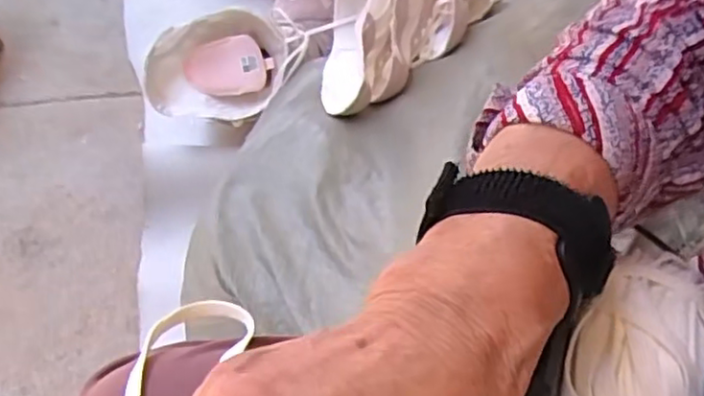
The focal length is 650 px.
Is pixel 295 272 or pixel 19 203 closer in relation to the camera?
pixel 295 272

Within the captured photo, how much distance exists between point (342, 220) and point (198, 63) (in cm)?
40.9

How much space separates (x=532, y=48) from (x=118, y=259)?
621 mm

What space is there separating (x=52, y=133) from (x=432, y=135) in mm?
733

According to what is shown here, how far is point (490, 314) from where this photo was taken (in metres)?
0.185

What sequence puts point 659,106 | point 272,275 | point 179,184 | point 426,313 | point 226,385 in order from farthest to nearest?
point 179,184
point 272,275
point 659,106
point 426,313
point 226,385

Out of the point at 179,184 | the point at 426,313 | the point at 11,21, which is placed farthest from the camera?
the point at 11,21

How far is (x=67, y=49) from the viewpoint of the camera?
132.5 centimetres

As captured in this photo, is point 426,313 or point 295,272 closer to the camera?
point 426,313

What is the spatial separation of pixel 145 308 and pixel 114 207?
0.718 feet

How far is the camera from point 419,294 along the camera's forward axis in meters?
0.193

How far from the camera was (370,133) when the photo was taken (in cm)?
75.5

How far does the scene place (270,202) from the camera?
0.693 metres

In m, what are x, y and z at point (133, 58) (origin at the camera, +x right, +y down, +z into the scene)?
(-0.448, -0.285, 1.321)

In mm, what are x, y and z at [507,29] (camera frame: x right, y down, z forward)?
(172, -186, 725)

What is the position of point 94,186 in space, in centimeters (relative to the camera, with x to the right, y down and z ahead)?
(-41.2, -1.8, 102.5)

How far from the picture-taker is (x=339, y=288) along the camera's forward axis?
23.60 inches

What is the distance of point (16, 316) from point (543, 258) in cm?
83.9

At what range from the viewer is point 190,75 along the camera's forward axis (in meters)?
0.930

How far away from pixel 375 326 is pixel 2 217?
0.966 m

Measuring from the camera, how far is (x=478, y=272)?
19.2cm

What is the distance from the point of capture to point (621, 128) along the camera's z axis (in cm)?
23.3
